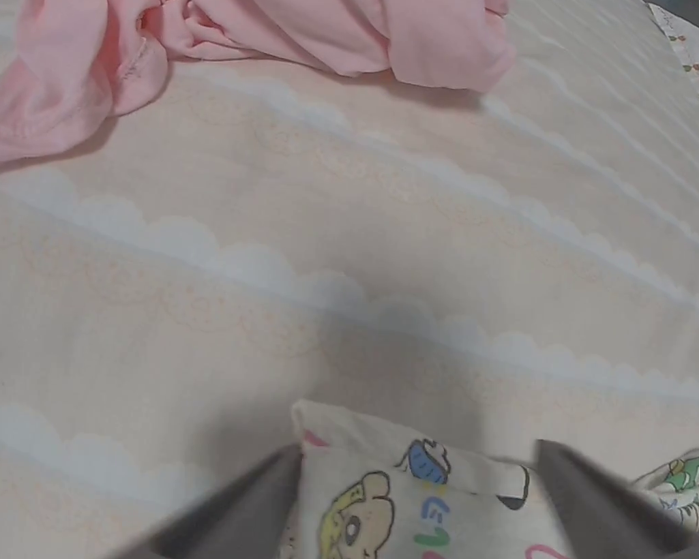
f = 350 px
The real-world distance between the spot at pixel (242, 464) and the spot at pixel (670, 325) is approximately 27.1 centimetres.
Relative to the camera, the spot at pixel (659, 144) sits at a depth of 27.5 centimetres.
From where the picture was taken, the spot at pixel (99, 336) is about 10.6 centimetres away.
Of the pair the spot at pixel (242, 464) and the spot at pixel (659, 62), the one farther out is the spot at pixel (659, 62).
Looking at the spot at pixel (352, 171) and the spot at pixel (361, 388), the camera sits closer to the spot at pixel (361, 388).
